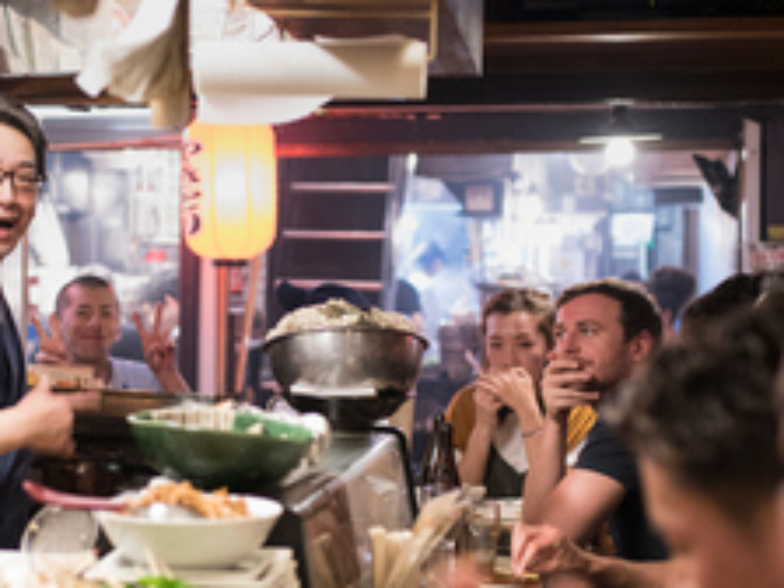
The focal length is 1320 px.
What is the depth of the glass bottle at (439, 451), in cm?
469.9
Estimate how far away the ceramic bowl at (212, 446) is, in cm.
249.2
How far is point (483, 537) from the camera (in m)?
3.914
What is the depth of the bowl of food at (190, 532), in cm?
217.3
